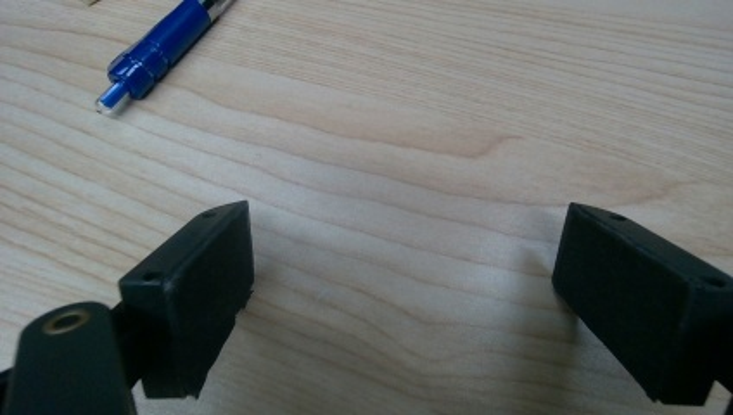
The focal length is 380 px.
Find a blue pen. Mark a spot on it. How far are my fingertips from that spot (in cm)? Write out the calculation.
Where the fingertips would meet: at (395, 229), depth ≈ 11.2 cm
Blue pen: at (146, 61), depth ≈ 12.8 cm
Ahead = object depth - fingertip depth = 12.8 - 11.2 = 1.6 cm
Right of the fingertips ≈ -8.4 cm
Down from the fingertips ≈ -5.7 cm
Distance = √(ahead² + right² + down²) = √(1.6² + (-8.4)² + (-5.7)²) = 10.3 cm
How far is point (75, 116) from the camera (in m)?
0.128
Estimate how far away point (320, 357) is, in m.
0.094
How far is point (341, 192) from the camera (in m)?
0.114
